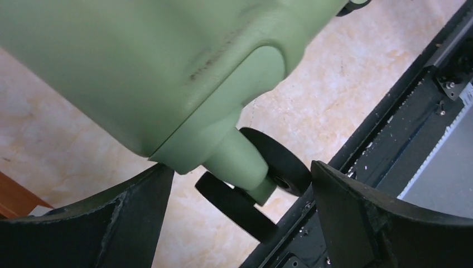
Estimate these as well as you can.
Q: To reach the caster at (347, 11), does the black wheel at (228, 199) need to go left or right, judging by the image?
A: right
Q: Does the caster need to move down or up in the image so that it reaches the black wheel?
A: down
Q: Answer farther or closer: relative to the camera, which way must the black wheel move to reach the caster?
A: farther
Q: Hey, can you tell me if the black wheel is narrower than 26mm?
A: yes
